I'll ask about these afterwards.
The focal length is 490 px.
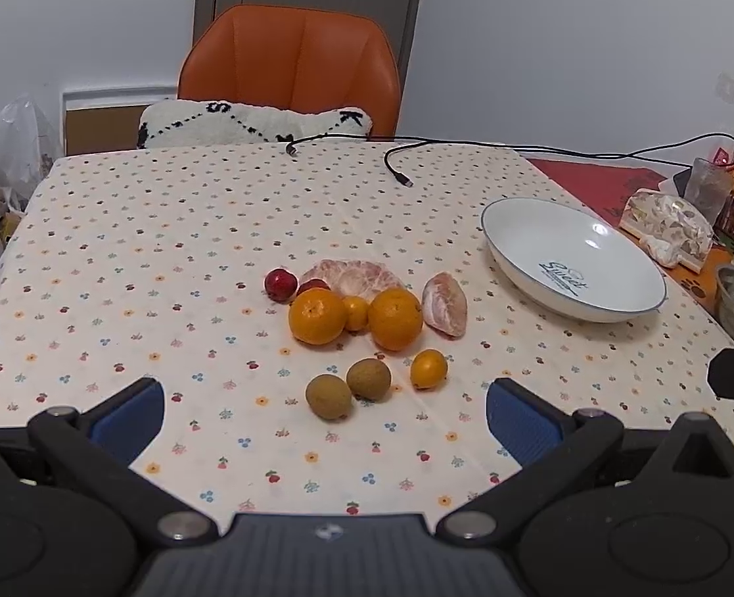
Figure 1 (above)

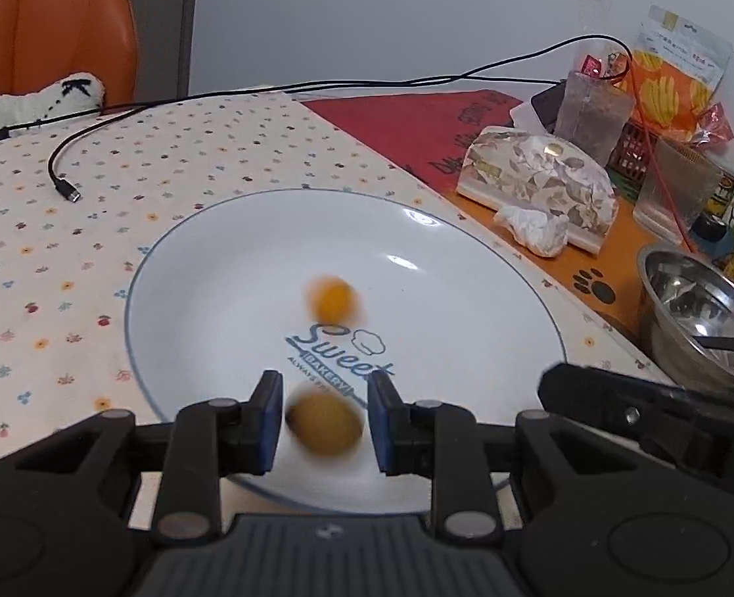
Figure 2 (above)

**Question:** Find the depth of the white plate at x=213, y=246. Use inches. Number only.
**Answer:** 9.7

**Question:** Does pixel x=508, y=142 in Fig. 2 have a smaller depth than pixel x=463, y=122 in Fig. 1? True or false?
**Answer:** true

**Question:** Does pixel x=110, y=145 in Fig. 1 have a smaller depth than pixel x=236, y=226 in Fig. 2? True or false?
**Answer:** false

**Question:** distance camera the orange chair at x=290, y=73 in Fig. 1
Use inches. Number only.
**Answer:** 38.8

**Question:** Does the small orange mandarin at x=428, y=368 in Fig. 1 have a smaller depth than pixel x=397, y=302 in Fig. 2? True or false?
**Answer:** false

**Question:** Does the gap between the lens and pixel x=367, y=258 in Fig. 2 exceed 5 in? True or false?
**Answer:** true

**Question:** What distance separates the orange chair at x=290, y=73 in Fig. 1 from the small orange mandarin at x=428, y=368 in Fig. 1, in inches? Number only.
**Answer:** 34.7

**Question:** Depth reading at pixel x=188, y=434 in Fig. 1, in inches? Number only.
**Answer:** 10.2

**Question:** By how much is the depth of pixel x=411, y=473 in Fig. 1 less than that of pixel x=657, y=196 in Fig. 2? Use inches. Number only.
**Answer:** 7.4

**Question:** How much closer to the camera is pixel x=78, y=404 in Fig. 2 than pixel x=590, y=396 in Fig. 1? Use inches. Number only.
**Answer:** 6.2

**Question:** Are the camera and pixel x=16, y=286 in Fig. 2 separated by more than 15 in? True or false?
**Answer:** false

